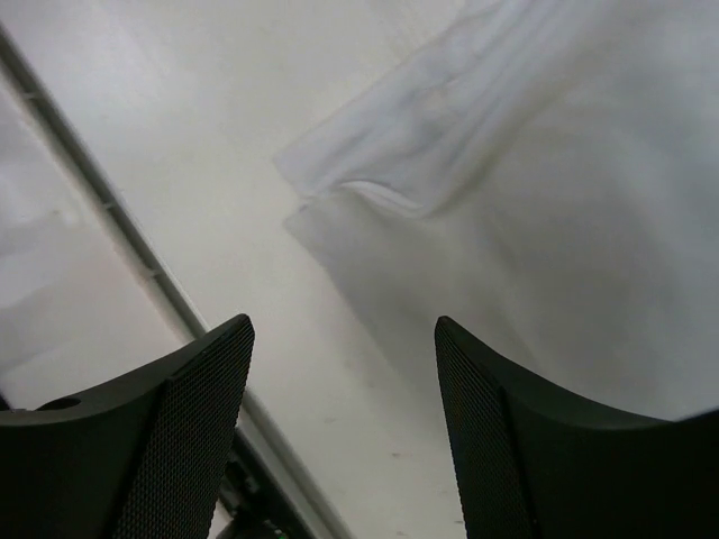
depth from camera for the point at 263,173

22.2 cm.

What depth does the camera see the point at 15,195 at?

37.0 cm.

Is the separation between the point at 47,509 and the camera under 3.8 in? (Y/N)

Y.

